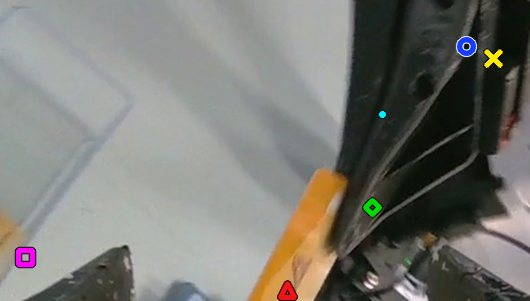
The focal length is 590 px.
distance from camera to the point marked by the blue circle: 212 mm.
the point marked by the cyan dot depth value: 226 mm.
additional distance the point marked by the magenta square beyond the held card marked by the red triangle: 157 mm.
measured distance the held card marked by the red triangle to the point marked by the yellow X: 120 mm.
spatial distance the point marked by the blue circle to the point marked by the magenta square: 306 mm.
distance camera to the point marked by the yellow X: 224 mm.
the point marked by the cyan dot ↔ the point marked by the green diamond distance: 41 mm.
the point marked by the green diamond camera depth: 243 mm.
